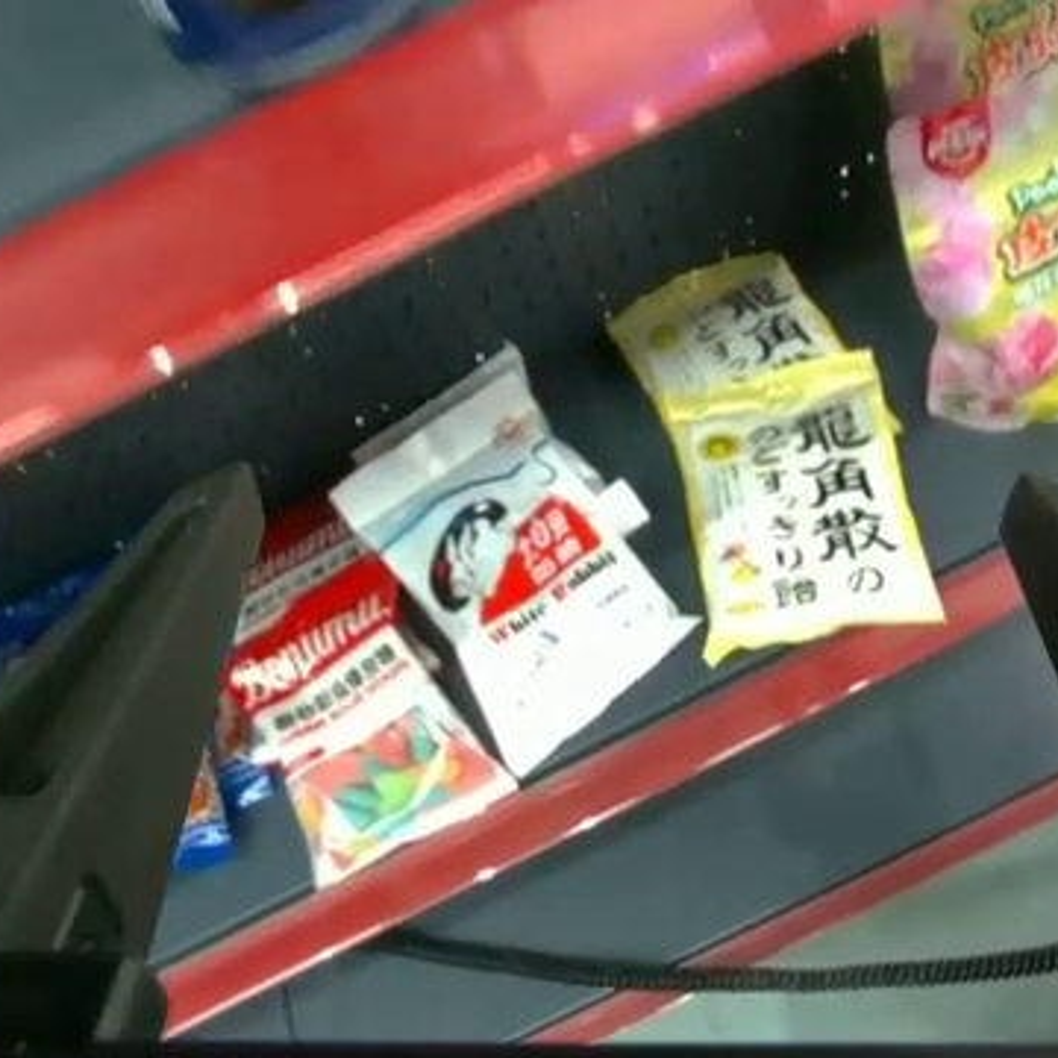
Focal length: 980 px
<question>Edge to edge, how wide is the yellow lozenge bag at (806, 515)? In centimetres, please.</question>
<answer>12.2 cm</answer>
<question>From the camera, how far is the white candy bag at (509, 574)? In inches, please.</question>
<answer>22.8 in</answer>
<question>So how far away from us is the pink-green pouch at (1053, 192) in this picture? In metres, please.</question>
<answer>0.485 m</answer>
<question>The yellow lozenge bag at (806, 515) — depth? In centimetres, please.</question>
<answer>56.8 cm</answer>
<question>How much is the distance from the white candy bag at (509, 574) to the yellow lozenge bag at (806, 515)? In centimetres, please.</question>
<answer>17.8 cm</answer>
